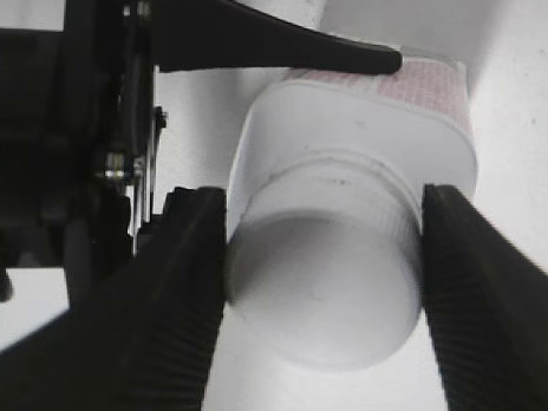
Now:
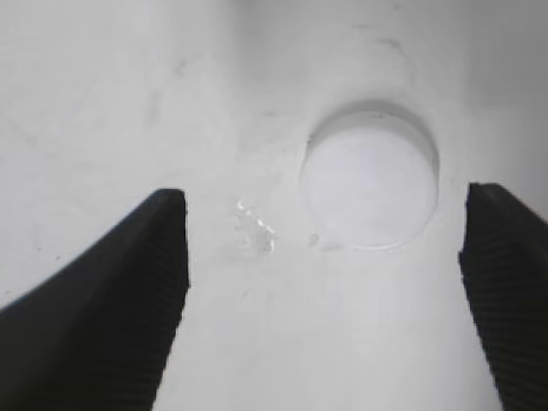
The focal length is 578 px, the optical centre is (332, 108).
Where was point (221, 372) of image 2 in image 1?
out of view
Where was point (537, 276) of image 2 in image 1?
on the gripper
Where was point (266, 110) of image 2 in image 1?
out of view
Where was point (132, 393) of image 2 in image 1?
on the gripper
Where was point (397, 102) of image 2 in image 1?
out of view
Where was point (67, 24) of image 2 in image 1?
out of view
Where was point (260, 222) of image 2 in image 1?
out of view
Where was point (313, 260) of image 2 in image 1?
out of view
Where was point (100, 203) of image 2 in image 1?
out of view
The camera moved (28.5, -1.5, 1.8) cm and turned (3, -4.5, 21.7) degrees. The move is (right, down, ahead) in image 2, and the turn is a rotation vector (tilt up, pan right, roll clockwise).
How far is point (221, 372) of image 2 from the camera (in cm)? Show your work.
In image 1: out of view, so can't triangulate
Depth ≈ 19.3 cm
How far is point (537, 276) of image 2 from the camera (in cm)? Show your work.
In image 1: it moves with the camera, so can't triangulate
Depth ≈ 8.5 cm
